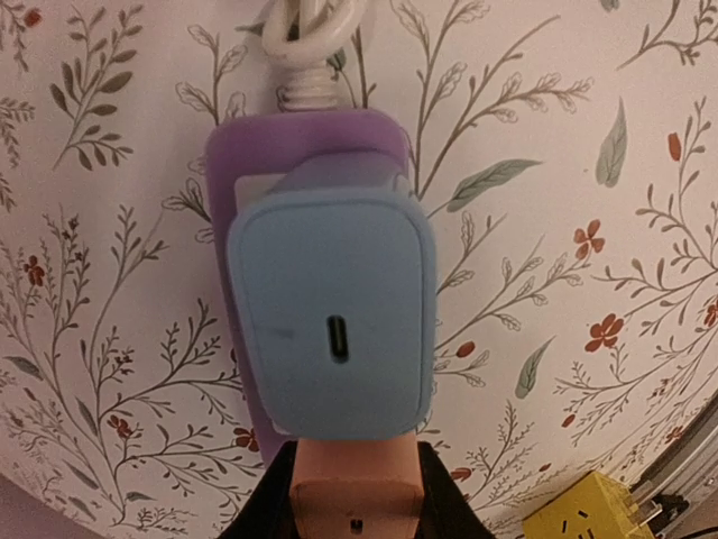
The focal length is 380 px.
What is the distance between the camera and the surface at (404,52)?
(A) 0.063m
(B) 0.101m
(B)
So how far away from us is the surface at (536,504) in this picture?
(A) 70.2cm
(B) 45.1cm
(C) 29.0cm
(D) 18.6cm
(D)
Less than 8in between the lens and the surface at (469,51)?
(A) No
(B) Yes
(B)
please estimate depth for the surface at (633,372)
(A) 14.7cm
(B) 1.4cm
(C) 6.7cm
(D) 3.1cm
(A)
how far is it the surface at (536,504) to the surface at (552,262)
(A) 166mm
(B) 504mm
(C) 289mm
(A)
